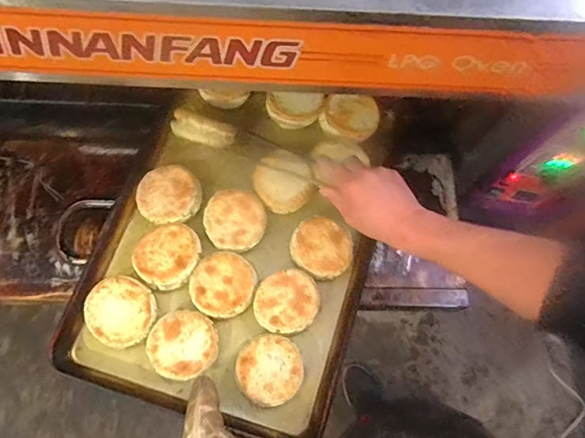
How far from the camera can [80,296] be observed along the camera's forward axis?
696mm

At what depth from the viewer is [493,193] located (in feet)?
3.037

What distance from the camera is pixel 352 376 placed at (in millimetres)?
1526

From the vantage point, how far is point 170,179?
74.0cm

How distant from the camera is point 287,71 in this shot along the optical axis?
49.3 cm

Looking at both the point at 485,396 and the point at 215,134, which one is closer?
the point at 215,134

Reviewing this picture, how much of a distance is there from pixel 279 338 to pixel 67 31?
46.6 cm

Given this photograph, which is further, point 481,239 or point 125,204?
point 125,204

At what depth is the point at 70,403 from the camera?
1.484 m

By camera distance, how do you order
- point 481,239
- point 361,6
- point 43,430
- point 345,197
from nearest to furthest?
1. point 361,6
2. point 481,239
3. point 345,197
4. point 43,430

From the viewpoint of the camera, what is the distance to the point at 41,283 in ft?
2.376

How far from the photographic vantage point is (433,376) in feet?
5.068

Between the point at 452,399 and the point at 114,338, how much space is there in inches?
49.29

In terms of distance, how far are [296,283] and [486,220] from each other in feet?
1.624

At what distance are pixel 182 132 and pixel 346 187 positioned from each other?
28.5cm

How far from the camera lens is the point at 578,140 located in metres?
0.720

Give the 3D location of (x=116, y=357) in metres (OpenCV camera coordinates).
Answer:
(-0.265, 0.209, 0.688)

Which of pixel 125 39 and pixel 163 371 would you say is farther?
pixel 163 371

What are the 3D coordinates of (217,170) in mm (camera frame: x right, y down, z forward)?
(-129, -83, 798)

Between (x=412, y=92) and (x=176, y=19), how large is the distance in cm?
26.1

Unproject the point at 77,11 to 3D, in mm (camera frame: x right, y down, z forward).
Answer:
(-193, -186, 424)

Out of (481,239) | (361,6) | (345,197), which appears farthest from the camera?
(345,197)

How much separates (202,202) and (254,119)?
20.1cm
